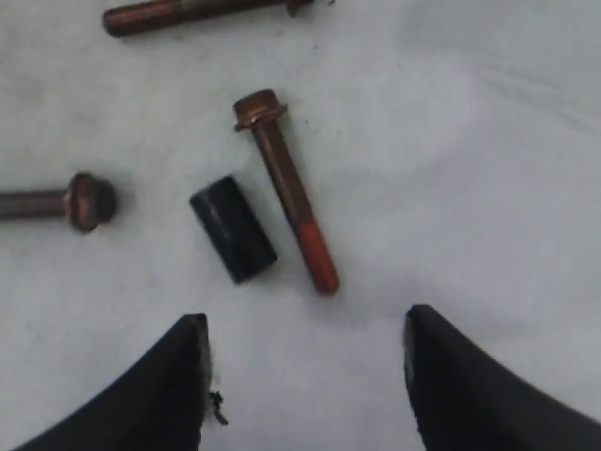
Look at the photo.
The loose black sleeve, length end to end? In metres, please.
It measures roughly 0.034 m.
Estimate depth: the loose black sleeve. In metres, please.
The depth is 0.153 m.
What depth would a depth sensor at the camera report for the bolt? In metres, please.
0.161 m, roughly.
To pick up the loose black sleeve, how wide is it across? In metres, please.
Around 0.017 m across.
